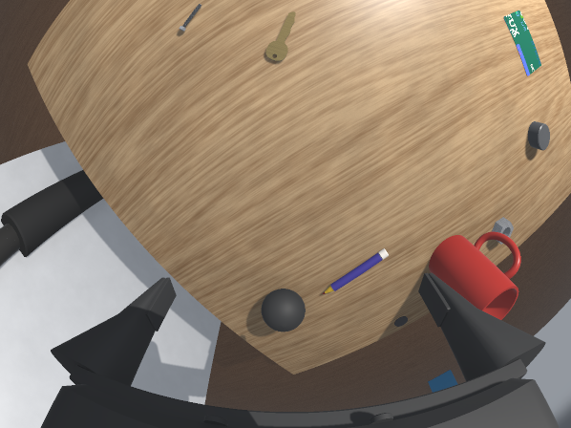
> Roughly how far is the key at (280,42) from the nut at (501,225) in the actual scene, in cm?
35.5 centimetres.
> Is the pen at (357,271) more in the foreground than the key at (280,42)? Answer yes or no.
No.
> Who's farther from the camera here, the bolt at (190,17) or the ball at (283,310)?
The ball.
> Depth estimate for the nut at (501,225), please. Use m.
0.246 metres.
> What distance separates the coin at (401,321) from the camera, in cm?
32.4 centimetres.
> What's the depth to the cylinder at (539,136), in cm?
18.4 centimetres.
